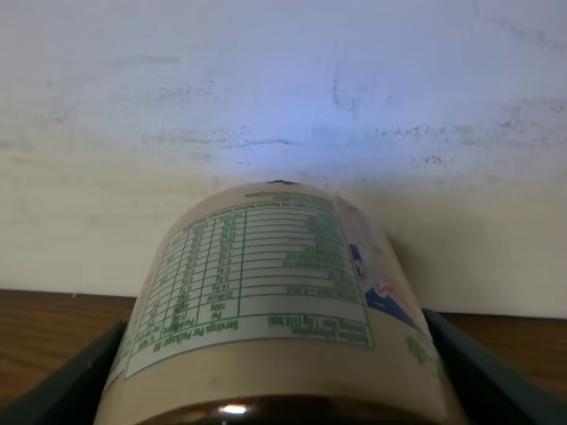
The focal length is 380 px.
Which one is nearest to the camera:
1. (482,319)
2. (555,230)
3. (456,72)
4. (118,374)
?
(118,374)

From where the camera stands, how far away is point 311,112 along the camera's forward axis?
0.167 m

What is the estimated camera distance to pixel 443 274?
0.235 metres

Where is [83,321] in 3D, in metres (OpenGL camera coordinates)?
(-0.152, -0.083, -0.284)

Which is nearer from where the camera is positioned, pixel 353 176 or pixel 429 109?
pixel 429 109

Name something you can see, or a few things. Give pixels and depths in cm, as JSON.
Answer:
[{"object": "off-white wall", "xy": [71, 108], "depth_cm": 17.8}, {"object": "soft bluish-white glow", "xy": [272, 124], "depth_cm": 17.3}]

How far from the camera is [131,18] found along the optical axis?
14.6 cm

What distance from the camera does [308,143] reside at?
178 mm

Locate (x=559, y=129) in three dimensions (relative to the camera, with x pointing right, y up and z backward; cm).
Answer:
(11.3, 3.4, -16.0)

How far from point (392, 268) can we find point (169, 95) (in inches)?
5.07

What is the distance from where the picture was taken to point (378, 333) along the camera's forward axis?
0.208 ft

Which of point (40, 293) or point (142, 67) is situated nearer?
point (142, 67)

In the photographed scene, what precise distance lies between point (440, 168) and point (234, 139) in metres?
0.097

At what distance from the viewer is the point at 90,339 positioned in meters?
0.273

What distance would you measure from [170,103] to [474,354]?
0.152 meters

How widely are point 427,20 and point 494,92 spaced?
0.135ft

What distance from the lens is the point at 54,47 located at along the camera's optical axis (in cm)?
15.8

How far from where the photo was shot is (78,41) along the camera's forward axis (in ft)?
0.507
